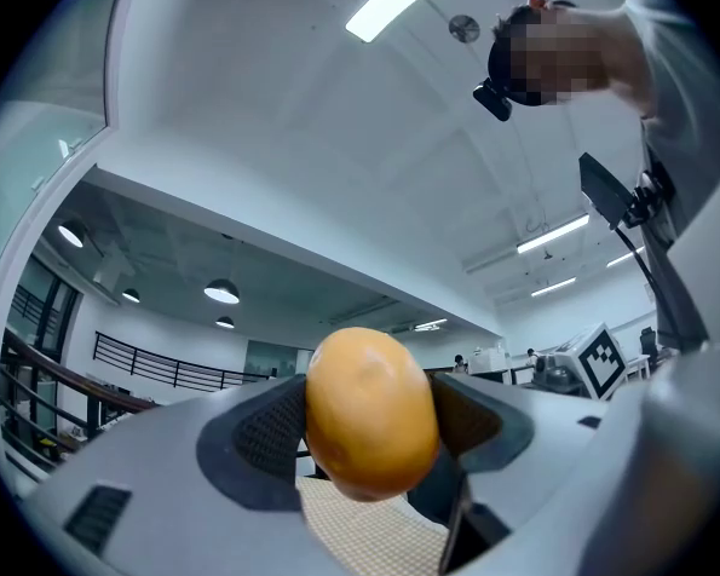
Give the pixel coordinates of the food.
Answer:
(369, 408)

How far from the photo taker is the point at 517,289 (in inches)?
164.89

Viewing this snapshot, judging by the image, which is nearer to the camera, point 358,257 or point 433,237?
point 358,257

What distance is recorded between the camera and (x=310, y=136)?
6.051ft

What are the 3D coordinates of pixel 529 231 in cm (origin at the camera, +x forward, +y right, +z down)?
(278.7, 345.8, -115.9)

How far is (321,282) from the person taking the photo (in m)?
4.861

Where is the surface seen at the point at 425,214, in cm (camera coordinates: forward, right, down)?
(288.9, 111.7, -126.6)

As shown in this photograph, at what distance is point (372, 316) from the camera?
6.397 meters

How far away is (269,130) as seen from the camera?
1.475 metres

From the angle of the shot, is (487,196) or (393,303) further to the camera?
(393,303)

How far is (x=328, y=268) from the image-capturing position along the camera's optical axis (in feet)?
5.079

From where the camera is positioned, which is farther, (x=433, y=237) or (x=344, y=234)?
(x=433, y=237)

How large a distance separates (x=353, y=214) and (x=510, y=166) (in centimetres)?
247.8

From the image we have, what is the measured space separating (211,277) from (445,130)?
6.229 meters

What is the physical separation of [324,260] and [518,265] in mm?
4698

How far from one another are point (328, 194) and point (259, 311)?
5511 millimetres

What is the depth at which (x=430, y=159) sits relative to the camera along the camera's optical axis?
2.066 metres

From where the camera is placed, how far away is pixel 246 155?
1.248m
